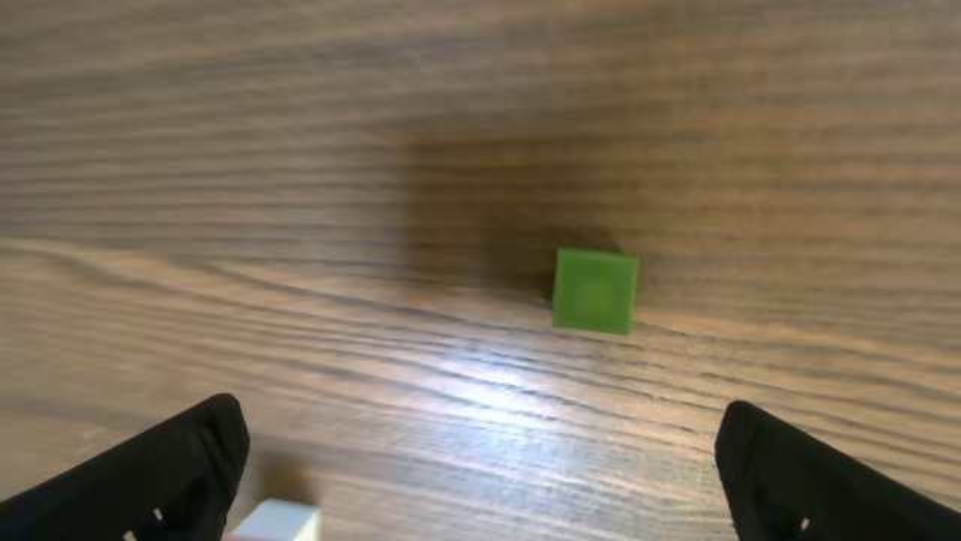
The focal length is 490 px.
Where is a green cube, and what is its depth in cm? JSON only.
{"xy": [595, 278], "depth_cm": 16.3}
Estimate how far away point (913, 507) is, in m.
0.062
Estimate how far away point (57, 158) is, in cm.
21.8
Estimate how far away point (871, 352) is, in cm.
17.9
